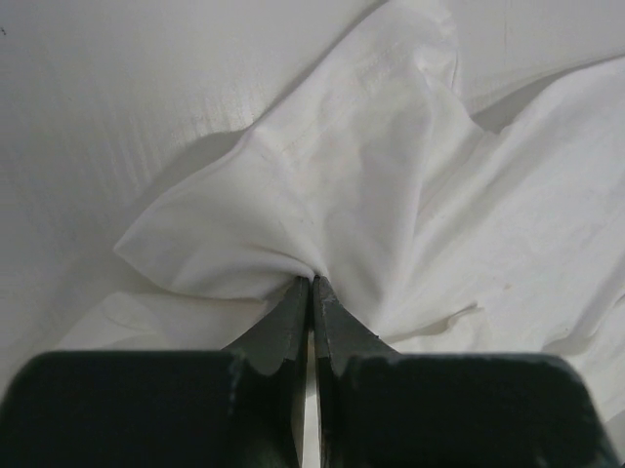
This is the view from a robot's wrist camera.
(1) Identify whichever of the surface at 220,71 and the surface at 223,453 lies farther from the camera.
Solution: the surface at 220,71
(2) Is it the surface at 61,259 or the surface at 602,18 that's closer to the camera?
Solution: the surface at 61,259
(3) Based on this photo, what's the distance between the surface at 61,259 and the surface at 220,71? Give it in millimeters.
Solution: roughly 85 millimetres
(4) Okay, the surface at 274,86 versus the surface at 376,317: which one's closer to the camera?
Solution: the surface at 274,86
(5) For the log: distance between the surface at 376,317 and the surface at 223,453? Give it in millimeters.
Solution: roughly 153 millimetres
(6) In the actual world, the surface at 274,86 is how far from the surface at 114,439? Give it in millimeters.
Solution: roughly 136 millimetres
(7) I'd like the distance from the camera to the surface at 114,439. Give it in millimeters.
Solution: roughly 30 millimetres
